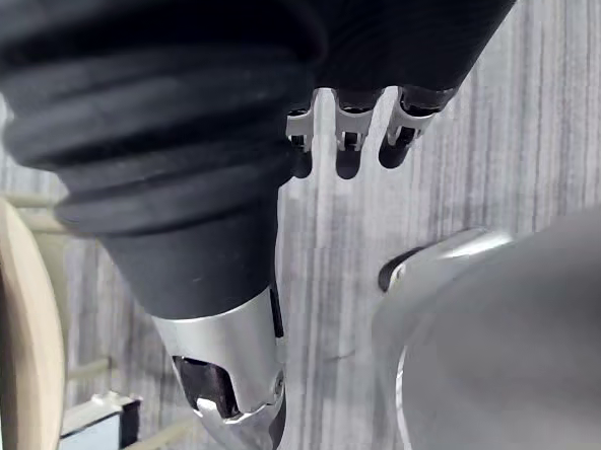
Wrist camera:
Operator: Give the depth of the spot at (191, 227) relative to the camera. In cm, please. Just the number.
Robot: 5.5
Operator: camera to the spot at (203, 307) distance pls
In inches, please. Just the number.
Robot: 2.4
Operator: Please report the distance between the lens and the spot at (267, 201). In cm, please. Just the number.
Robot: 6.3
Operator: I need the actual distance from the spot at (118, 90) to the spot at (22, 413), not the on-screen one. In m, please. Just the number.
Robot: 0.346
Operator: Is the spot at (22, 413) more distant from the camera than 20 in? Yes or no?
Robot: no
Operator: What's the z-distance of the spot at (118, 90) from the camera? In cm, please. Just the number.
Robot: 4.5
